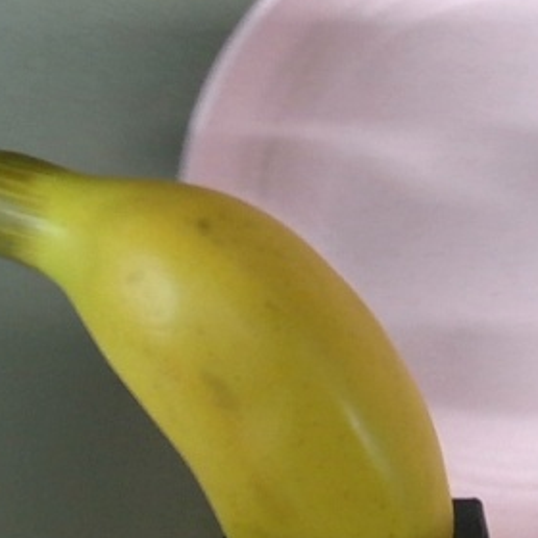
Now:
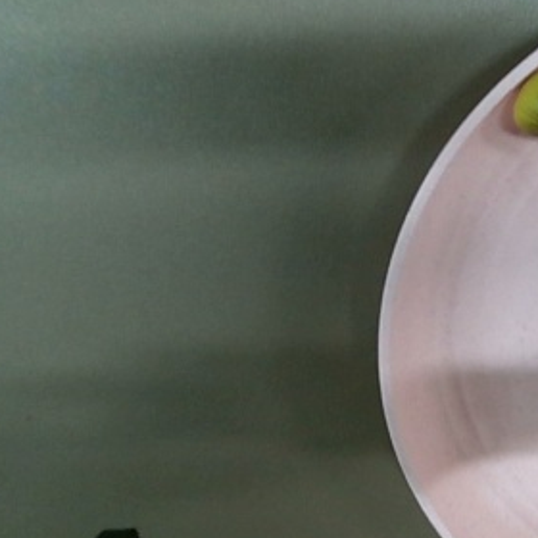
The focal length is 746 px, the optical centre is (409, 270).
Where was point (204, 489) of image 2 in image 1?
[60, 359]
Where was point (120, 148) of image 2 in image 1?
out of view
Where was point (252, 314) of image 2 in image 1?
hidden
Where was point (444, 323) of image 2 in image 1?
hidden
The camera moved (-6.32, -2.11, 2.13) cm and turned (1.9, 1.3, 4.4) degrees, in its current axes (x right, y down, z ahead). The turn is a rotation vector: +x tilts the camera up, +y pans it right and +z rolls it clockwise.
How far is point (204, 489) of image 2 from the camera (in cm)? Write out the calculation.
Match in image 1: (60, 359)
Lens distortion: small
With the camera's turn undone = (60, 359) rotated by (-1.9, -1.3, -4.4) degrees = (46, 413)
Parallax in x = 46 - 204 = -158 px
Pixels from centre = 46 - 409 = -363 px
Depth = (focal length · move right - pixels from centre · move ahead) / parallax = (746 · (-6.32) - (-363) · 2.13) / (-158) = (-4714.72 - (-773.19)) / (-158) = -3941.53 / (-158) = 24.9 cm
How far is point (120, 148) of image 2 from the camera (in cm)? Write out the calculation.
Match in image 1: out of view, so can't triangulate
Depth ≈ 21.4 cm
